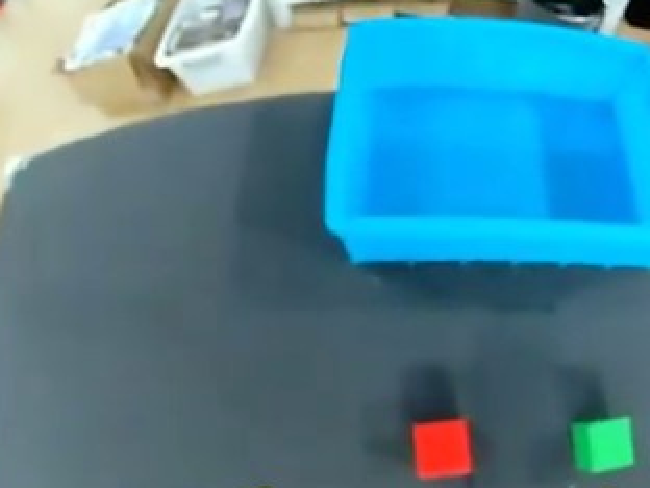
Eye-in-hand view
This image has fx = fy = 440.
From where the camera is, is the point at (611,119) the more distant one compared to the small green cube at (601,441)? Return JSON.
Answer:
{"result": true}
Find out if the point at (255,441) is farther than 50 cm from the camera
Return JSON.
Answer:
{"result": false}
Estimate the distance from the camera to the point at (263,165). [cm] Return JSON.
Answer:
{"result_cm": 34.3}
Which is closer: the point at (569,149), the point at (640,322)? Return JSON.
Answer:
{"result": "point at (640,322)"}
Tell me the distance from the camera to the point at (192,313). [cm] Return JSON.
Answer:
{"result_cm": 30.3}
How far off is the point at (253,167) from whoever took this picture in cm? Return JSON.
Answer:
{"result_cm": 34.4}
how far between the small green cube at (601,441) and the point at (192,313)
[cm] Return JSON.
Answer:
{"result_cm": 28.1}
